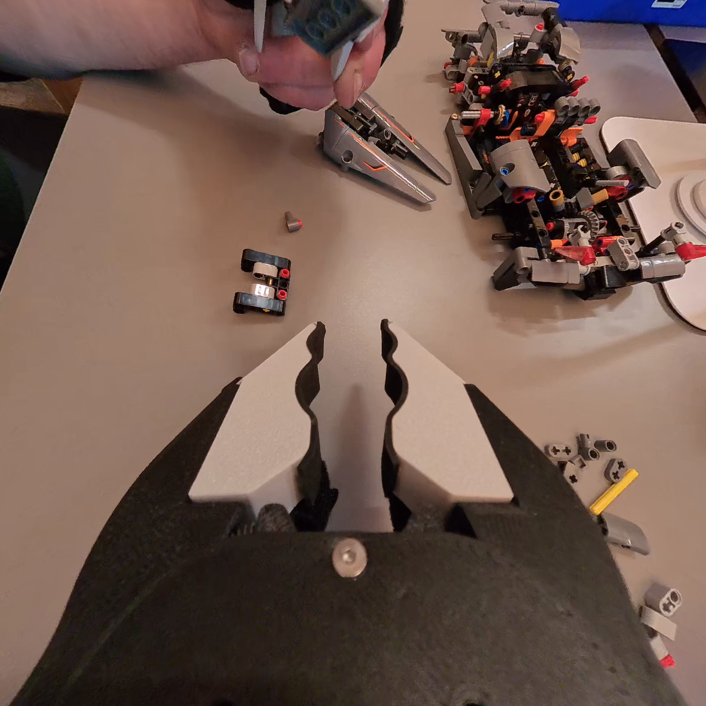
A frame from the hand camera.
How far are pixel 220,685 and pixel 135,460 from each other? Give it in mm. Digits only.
159
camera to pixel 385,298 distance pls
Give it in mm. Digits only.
206
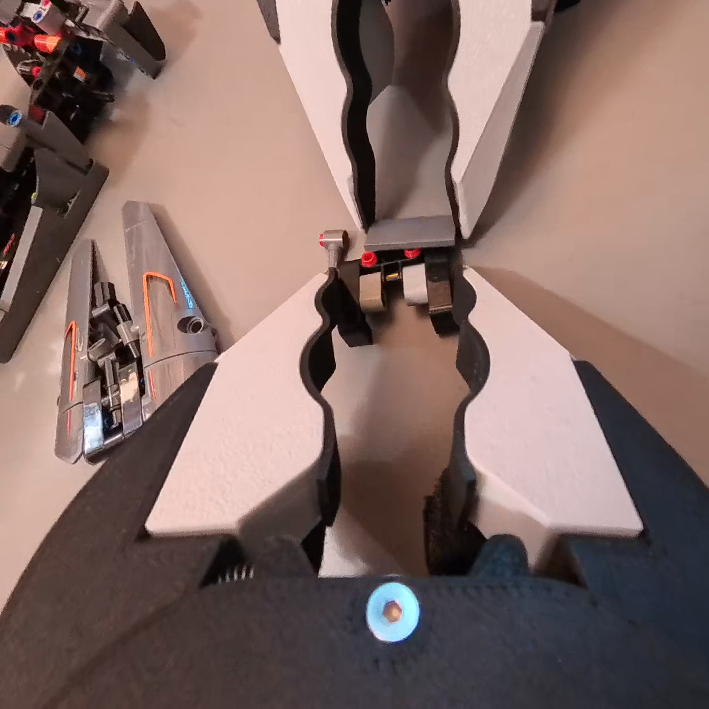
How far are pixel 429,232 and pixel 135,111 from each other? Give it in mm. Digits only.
174
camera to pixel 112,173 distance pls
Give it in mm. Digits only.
213
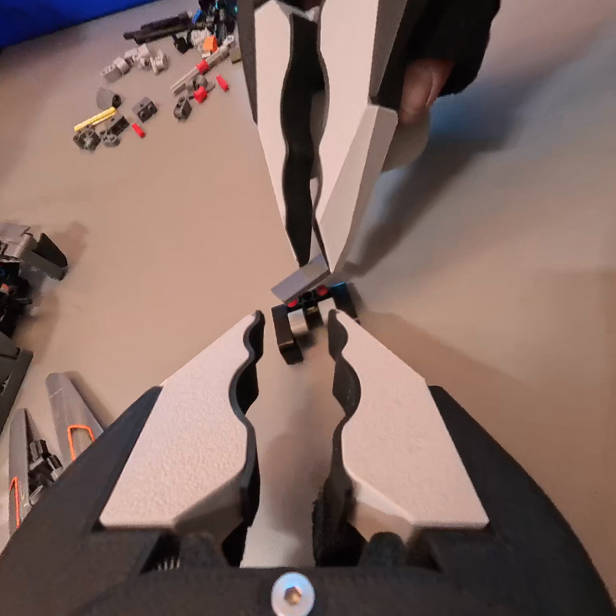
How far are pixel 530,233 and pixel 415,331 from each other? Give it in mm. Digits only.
72
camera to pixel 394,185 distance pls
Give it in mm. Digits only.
210
